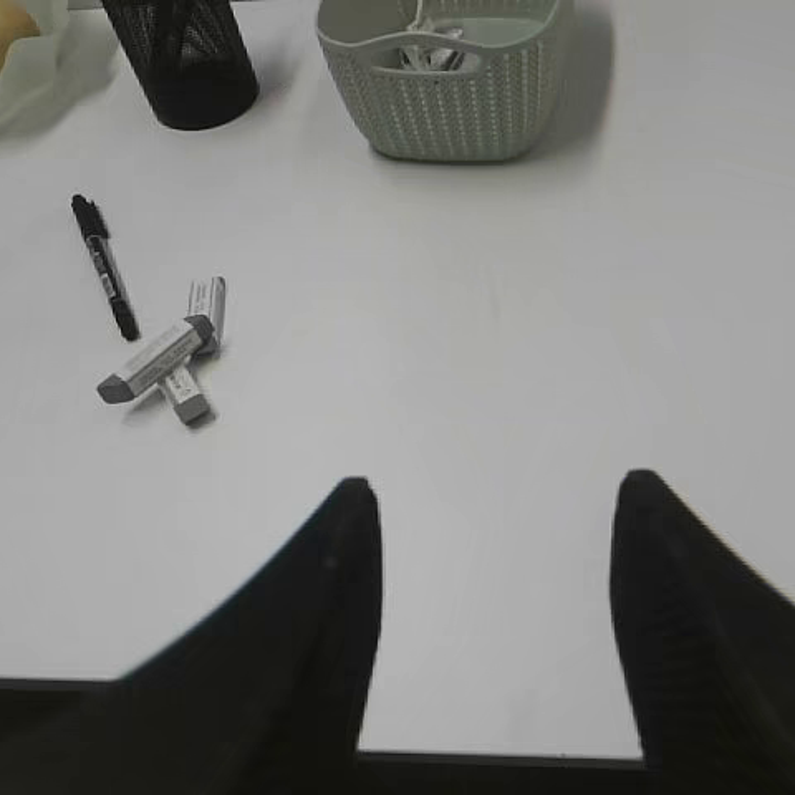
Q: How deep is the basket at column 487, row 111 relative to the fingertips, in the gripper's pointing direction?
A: About 410 millimetres.
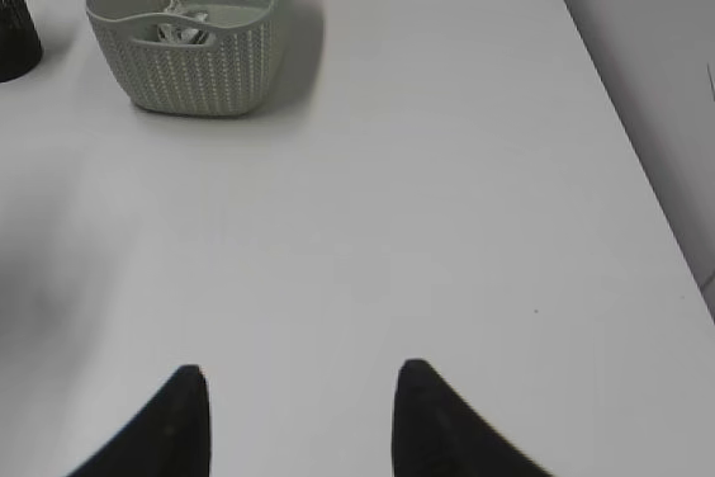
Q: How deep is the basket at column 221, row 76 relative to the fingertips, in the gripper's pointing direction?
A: About 409 millimetres.
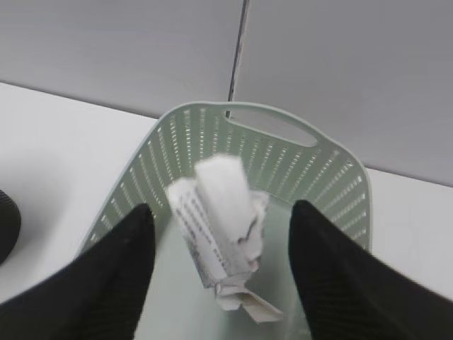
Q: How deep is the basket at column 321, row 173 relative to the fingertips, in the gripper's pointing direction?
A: About 120 millimetres.
